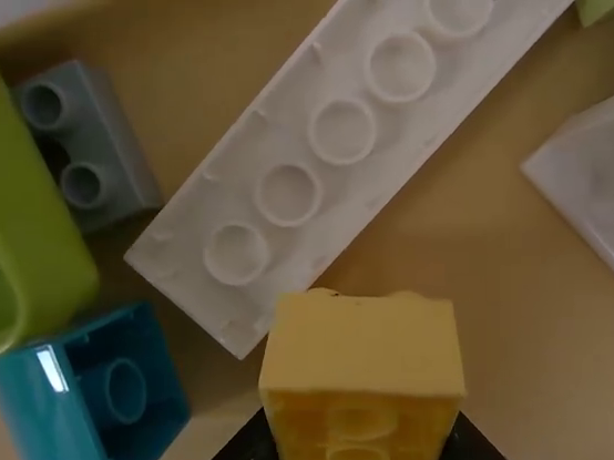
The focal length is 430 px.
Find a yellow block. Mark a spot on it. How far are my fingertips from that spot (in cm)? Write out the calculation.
Where the fingertips would meet: at (356, 427), depth ≈ 9.5 cm
Yellow block: at (362, 388), depth ≈ 6.4 cm
Ahead = object depth - fingertip depth = 6.4 - 9.5 = -3.1 cm
Right of the fingertips ≈ 0.1 cm
Down from the fingertips ≈ -1.7 cm
Distance = √(ahead² + right² + down²) = √((-3.1)² + 0.1² + (-1.7)²) = 3.5 cm
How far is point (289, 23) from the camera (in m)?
0.091
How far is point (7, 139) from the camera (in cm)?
6.1
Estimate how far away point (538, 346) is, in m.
0.102
